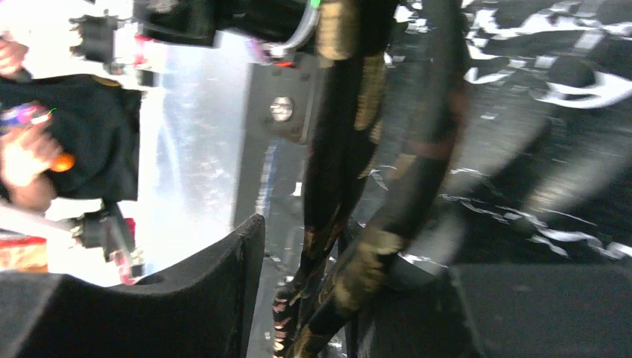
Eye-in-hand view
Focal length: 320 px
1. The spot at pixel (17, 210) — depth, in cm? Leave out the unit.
80.4
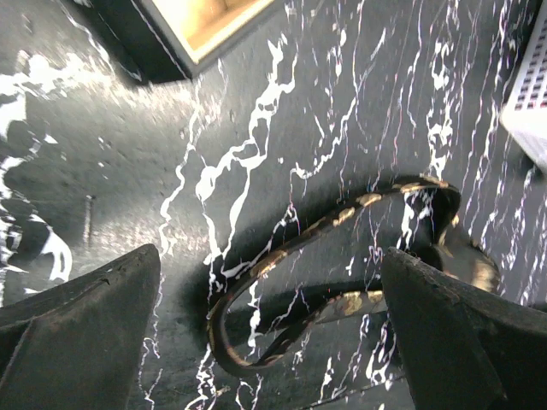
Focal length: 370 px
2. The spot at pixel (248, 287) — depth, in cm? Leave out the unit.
25.1
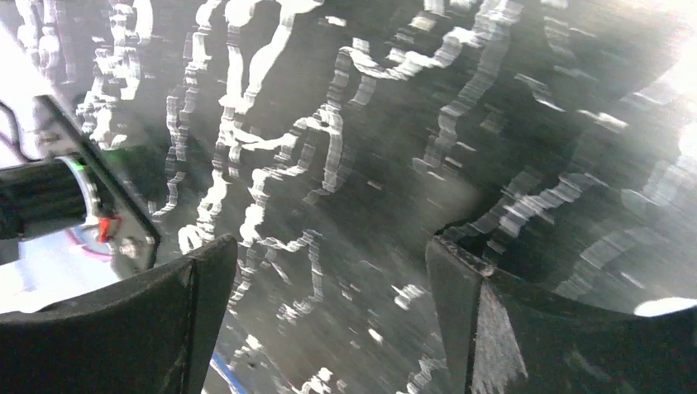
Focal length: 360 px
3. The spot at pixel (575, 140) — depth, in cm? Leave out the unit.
11.3
